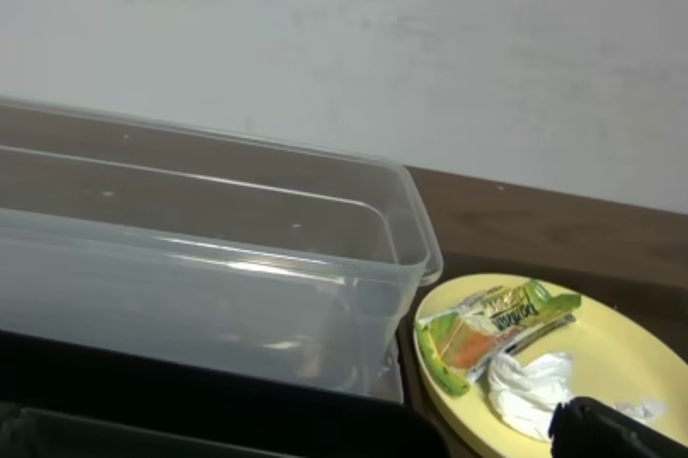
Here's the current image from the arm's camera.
Is the plate at (630, 370) within a radius of 48 cm around the gripper fingertips? Return JSON.
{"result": true}
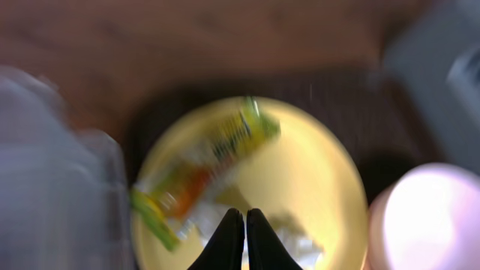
Is the plate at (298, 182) within a radius of 33 cm around the gripper fingertips? Return JSON.
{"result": true}
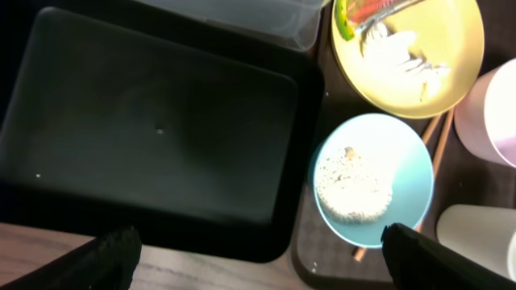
Is the cup at (489, 89) within a radius of 20 cm around the gripper fingertips? Return JSON.
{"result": false}
